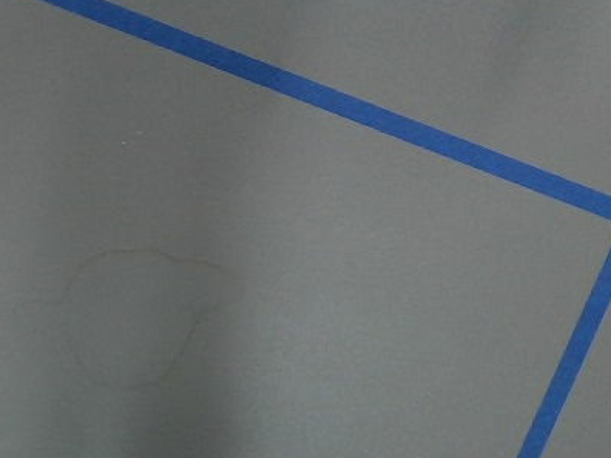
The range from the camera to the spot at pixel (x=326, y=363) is 336 millimeters.
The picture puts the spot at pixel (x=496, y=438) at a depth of 343 millimeters.
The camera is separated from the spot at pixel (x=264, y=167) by 319 millimeters.
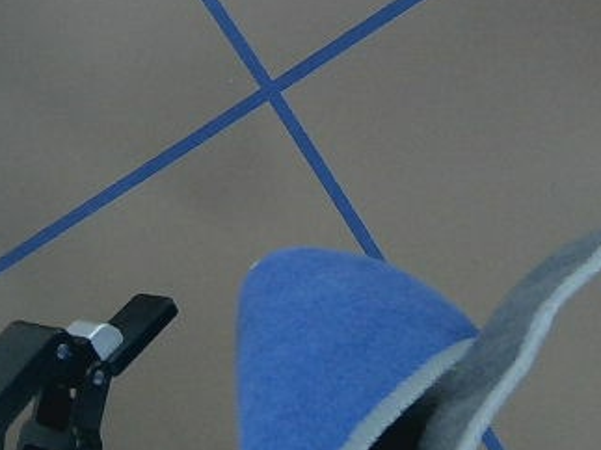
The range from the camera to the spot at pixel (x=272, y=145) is 618 millimeters.
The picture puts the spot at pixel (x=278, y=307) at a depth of 234 millimeters.
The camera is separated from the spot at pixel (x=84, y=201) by 645 millimeters.
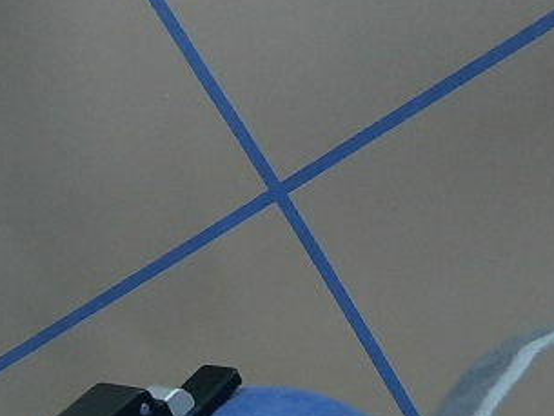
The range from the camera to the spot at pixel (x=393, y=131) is 611 millimeters.
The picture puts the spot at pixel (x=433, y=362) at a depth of 615 millimeters.
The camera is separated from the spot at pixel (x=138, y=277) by 646 millimeters.
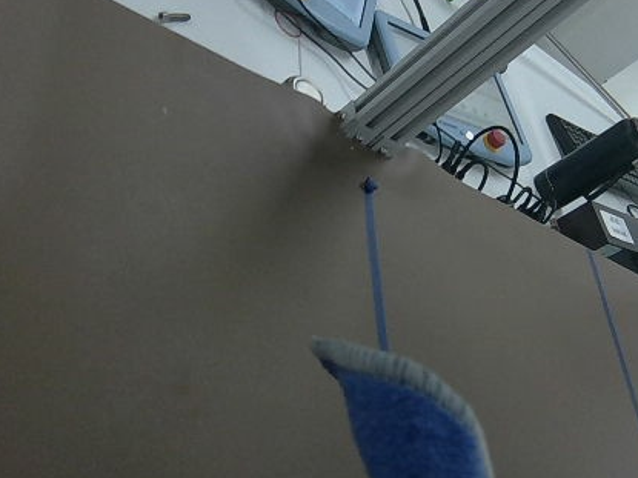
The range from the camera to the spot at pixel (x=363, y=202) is 657 millimeters.
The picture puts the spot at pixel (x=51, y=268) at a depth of 433 millimeters.
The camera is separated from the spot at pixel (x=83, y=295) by 438 millimeters.
